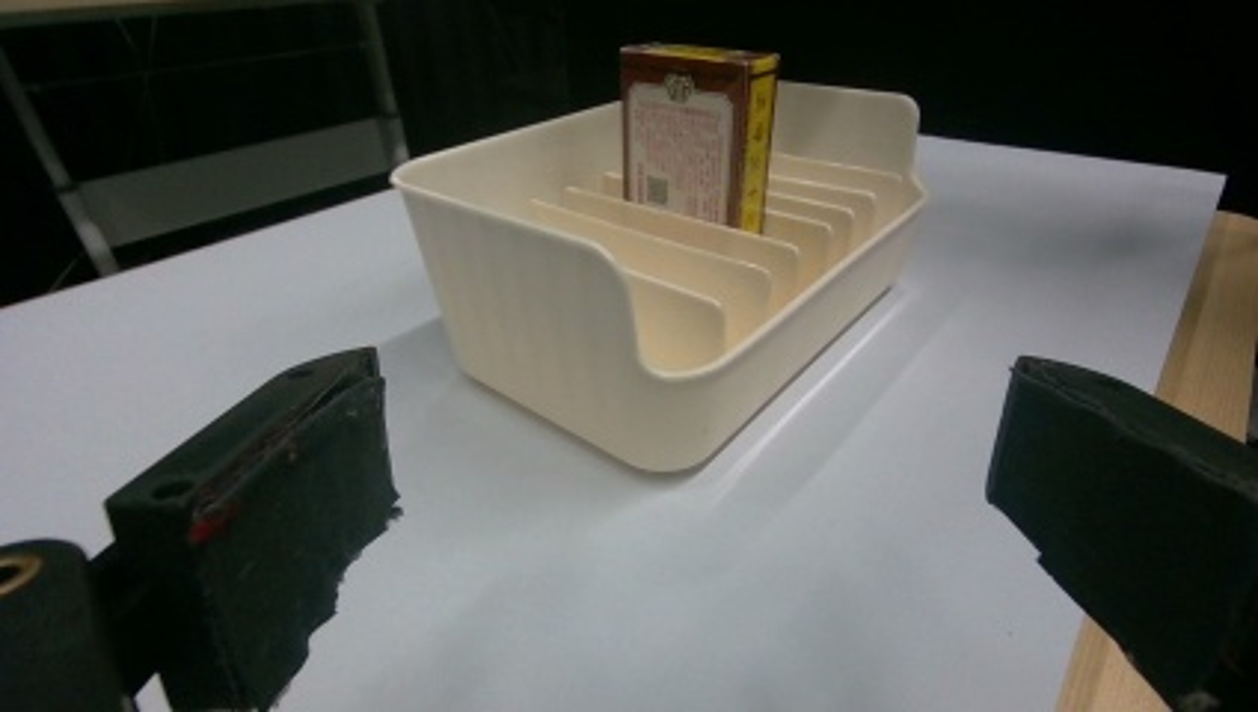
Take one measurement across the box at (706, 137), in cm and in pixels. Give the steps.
Actual size ≈ 6.5 cm
Opposite edges: (623, 131), (768, 143)
Apparent size = √((768 - 623)² + (143 - 131)²) = 145 px
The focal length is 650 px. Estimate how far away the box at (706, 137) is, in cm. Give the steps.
Distance from the camera = focal length × actual size / apparent size = 650 × 6.5 / 145 = 29.1 cm
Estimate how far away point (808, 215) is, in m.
0.30
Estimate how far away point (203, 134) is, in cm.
150.9
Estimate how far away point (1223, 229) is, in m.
0.43
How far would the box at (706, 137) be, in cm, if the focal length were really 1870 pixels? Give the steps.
Distance from the camera = focal length × actual size / apparent size = 1870 × 6.5 / 145 = 83.8 cm
